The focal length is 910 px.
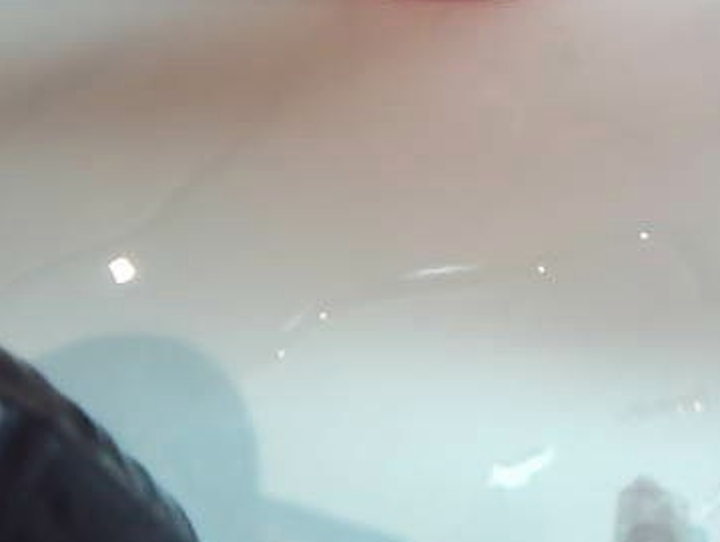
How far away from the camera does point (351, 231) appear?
188 millimetres

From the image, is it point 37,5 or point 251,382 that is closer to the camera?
point 251,382

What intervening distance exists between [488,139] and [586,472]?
0.078 m

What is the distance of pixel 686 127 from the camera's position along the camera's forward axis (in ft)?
0.560

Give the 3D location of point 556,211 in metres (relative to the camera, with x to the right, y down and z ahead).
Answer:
(0.037, -0.011, 0.170)

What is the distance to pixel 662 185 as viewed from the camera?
164 mm

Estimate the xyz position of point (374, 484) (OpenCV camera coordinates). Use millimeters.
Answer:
(2, 35, 151)

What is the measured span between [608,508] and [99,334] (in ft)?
0.369

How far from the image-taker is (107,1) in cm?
28.5

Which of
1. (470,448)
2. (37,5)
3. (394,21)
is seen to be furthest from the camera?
(37,5)

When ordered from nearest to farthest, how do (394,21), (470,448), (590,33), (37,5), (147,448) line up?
(470,448) → (147,448) → (590,33) → (394,21) → (37,5)

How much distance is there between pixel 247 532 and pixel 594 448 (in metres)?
0.058

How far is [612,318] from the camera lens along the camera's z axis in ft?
0.498

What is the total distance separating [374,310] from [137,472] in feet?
0.166

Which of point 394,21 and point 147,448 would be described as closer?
point 147,448

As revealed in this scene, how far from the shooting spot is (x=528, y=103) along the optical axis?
19.1 cm

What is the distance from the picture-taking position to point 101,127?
24.3 centimetres

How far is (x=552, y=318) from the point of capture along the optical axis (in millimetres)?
156

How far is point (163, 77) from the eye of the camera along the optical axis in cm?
24.8

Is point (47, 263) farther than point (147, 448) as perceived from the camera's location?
Yes

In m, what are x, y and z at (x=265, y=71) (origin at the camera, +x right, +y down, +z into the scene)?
(-0.024, -0.051, 0.233)

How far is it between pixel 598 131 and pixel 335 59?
7.6 centimetres

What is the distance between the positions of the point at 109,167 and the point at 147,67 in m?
0.037
